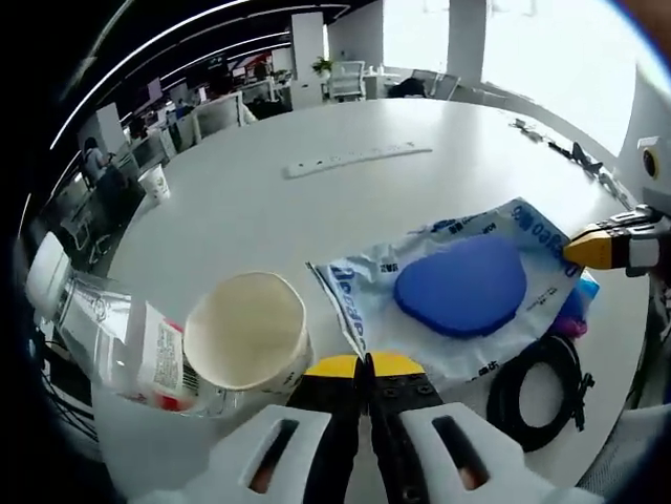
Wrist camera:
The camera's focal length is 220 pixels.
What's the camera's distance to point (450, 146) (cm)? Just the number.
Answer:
42.1
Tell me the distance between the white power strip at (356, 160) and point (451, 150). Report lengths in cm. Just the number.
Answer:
21.1
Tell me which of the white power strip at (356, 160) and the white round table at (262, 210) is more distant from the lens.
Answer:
white power strip
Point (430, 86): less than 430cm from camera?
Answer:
Yep.
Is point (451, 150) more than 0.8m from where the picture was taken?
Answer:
Nope.
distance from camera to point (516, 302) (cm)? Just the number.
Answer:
12.5
